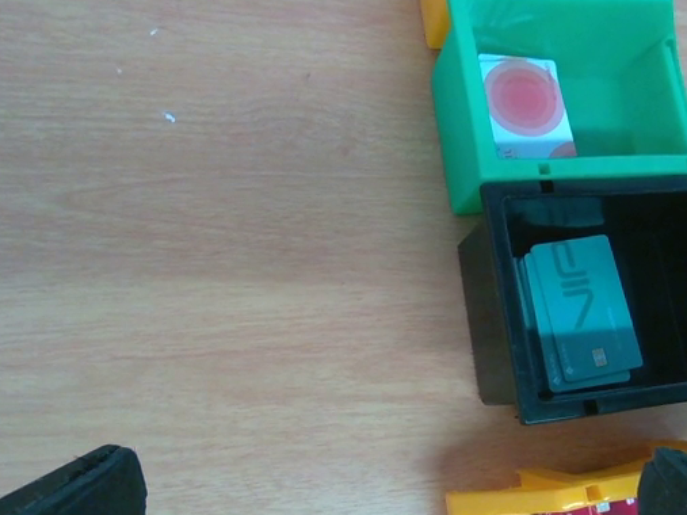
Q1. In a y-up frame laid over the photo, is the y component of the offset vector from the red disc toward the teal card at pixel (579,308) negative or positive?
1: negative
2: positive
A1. 1

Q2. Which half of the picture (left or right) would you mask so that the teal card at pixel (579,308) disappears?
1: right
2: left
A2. 1

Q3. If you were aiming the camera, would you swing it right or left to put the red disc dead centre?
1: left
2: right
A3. 2

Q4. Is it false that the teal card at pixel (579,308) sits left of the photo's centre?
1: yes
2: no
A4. 1

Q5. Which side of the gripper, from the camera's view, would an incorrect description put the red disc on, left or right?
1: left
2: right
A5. 1

